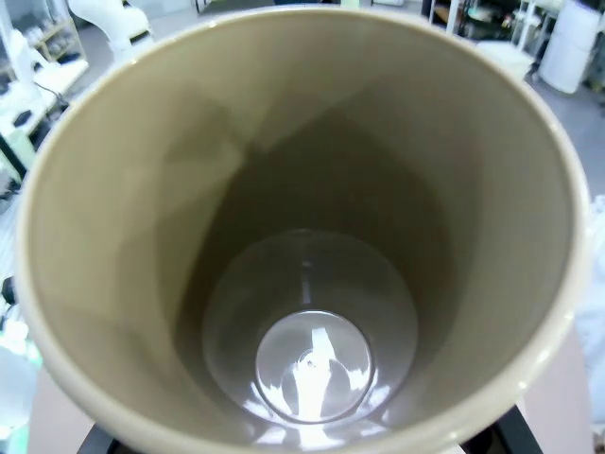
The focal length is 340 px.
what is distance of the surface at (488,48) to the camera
About 76.4 in.

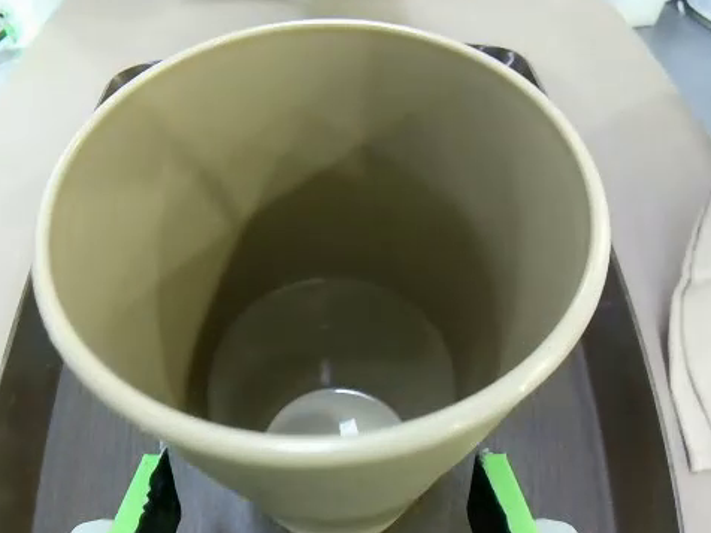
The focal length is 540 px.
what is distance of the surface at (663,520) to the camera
About 6.8 in.

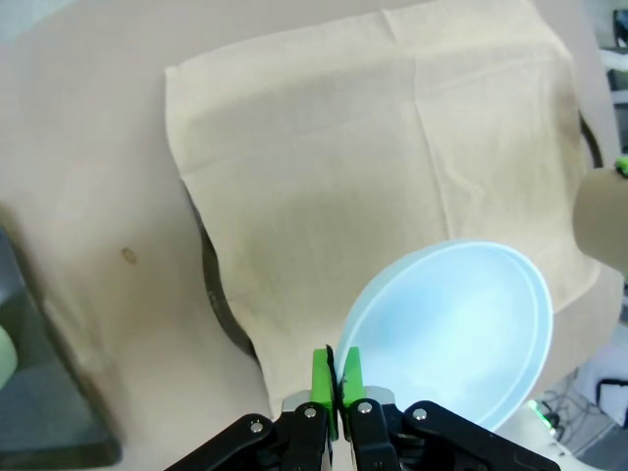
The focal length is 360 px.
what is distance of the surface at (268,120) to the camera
About 10.0 in.

